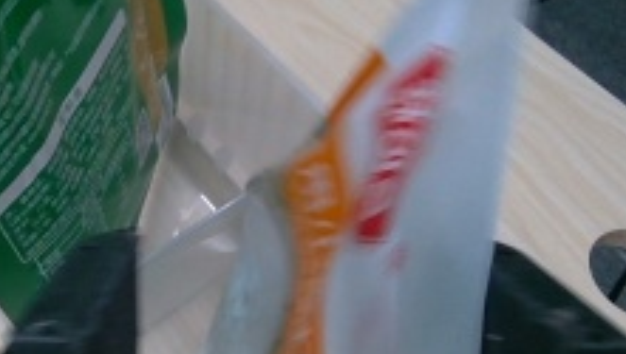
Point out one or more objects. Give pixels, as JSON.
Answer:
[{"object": "pouch", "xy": [366, 259]}]

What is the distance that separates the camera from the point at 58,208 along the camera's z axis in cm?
17.5

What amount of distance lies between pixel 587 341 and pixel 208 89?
26.0 cm

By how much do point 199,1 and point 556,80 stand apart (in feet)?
0.756

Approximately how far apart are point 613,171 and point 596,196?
2.1cm

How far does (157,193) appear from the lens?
317mm

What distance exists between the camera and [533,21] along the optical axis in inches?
57.04

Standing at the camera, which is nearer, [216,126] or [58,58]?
[58,58]

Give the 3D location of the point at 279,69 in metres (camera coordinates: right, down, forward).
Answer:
(-0.015, -0.043, 0.252)

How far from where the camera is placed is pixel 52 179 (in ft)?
0.552

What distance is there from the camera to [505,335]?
8.6 cm

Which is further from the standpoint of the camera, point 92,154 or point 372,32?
point 372,32

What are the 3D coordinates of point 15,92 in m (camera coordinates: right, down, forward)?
(-0.071, -0.021, 0.141)

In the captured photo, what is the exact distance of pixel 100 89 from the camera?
0.180 meters

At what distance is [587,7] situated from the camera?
1488 millimetres

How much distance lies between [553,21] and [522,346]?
1.501 meters

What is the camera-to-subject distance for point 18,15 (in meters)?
0.134

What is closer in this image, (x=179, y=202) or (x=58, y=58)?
(x=58, y=58)
